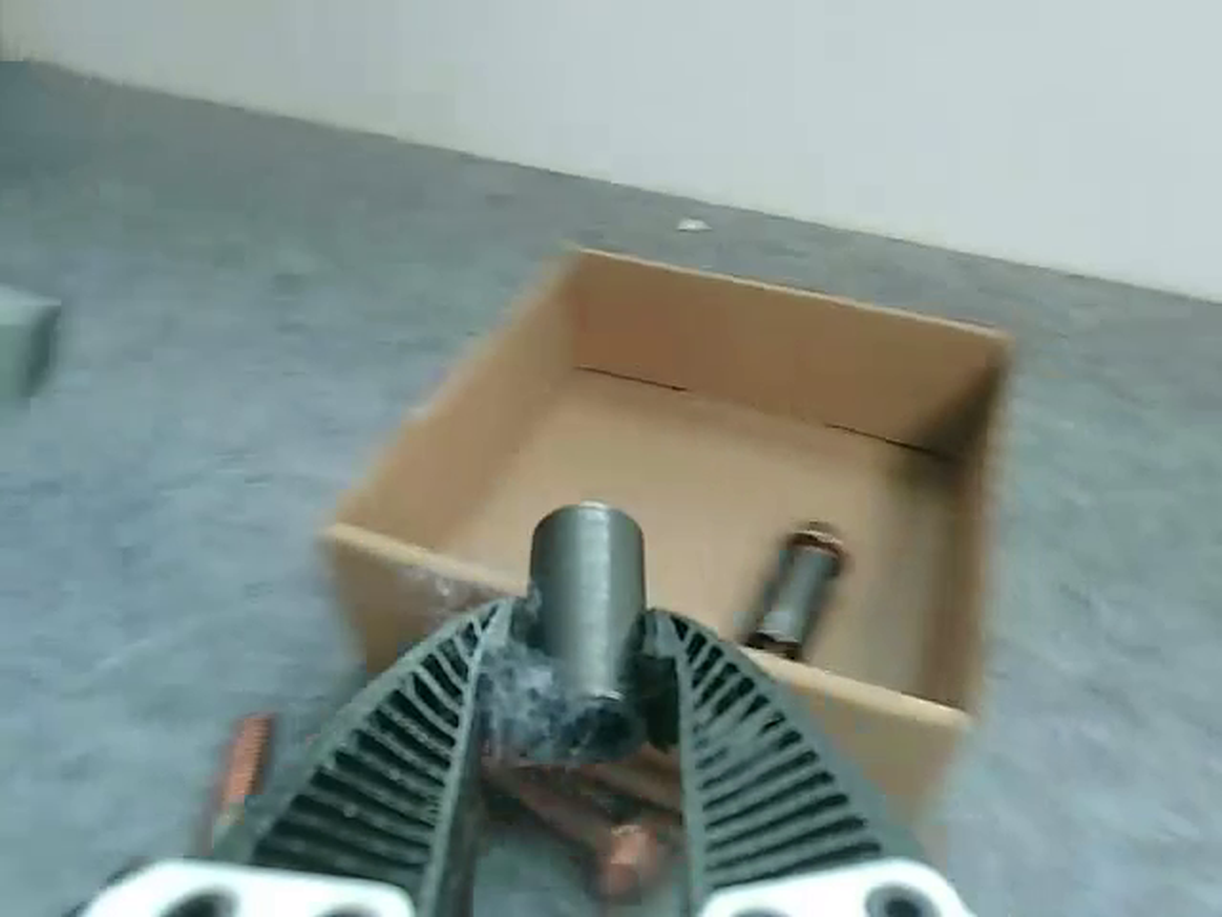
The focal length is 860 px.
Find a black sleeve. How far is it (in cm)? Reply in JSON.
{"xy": [587, 558], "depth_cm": 12.1}
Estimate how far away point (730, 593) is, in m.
0.259
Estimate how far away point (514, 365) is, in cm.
28.8
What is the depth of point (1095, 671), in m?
0.242
